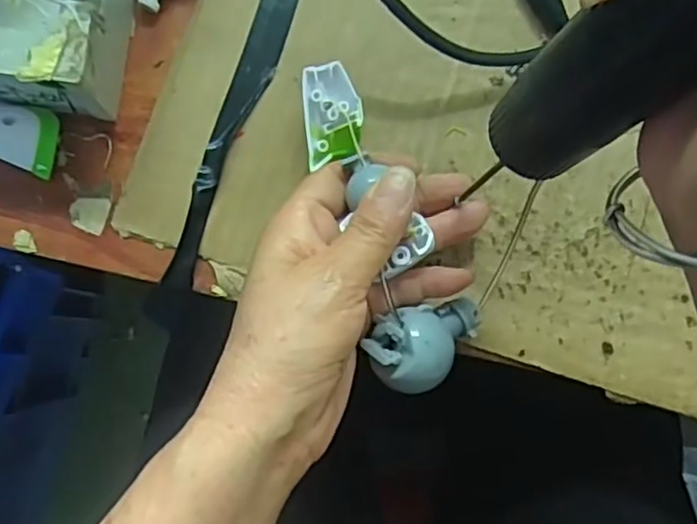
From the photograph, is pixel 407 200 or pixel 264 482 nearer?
pixel 264 482

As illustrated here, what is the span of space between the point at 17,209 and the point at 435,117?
198 mm

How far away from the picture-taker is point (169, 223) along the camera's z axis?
310mm

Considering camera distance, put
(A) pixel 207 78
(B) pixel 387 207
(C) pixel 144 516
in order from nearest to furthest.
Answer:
(C) pixel 144 516 < (B) pixel 387 207 < (A) pixel 207 78

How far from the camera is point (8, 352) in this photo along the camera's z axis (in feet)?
2.150

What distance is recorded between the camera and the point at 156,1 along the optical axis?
0.316 m

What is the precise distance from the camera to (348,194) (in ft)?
0.939

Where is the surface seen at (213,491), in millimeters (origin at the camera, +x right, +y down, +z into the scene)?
(-45, 77, 230)

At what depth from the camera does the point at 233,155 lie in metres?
0.313

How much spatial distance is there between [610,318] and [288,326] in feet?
0.548

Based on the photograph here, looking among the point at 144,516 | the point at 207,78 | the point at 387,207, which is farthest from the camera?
the point at 207,78

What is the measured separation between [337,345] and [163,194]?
121mm

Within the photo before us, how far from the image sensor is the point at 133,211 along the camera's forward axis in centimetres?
31.2

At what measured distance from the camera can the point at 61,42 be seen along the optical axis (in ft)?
0.875

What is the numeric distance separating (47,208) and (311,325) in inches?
5.99

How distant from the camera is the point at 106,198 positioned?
1.027 ft

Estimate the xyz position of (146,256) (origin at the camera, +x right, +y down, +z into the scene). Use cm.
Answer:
(-9.2, -0.3, 31.2)

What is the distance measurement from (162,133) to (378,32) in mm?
112

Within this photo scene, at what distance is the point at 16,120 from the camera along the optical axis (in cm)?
29.8

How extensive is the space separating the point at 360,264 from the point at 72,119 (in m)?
0.157

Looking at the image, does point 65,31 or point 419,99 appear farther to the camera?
point 419,99

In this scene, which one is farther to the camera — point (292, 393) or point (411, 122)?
point (411, 122)

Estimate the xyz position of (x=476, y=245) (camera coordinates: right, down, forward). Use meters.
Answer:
(0.060, -0.008, 0.321)
